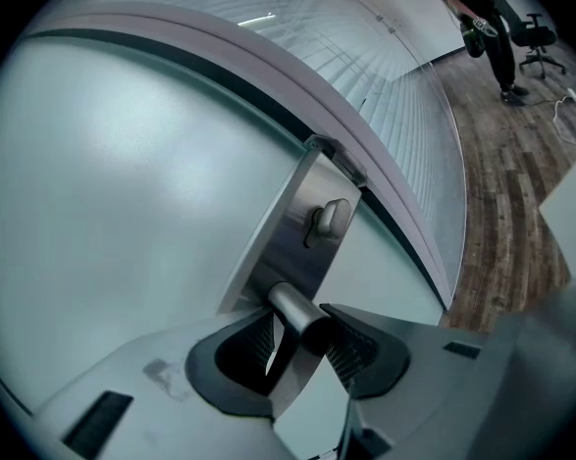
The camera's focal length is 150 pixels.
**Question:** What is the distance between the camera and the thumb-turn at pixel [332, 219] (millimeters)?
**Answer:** 108

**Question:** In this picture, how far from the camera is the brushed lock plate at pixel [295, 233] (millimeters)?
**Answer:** 116

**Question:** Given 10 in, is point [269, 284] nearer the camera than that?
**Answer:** yes

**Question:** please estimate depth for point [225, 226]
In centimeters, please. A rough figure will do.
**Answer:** 13

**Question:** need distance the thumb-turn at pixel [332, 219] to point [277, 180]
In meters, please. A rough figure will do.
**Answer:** 0.07

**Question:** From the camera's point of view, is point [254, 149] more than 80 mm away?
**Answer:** yes

